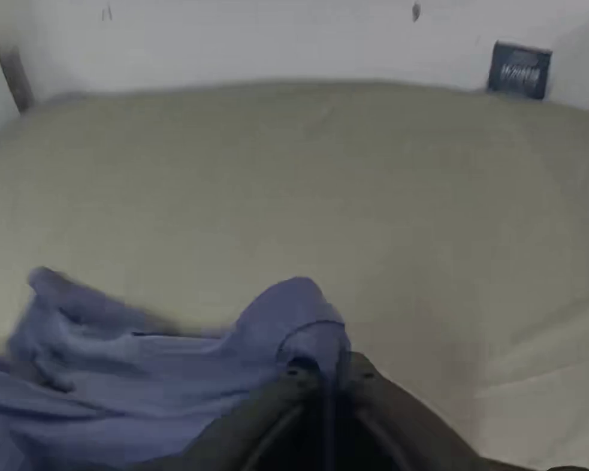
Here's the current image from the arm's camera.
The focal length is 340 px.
What's the additional depth of point [416, 193] compared with point [461, 332]? Measure in centimeters. Leave out the unit.

17.7

What's the additional depth of point [175, 163] compared with point [510, 195]? Measure in centimeters. Leave out the unit.

19.5

What distance separates point [309, 110] from point [416, 193]? Measure in centimeters. Leave out the unit.

39.8

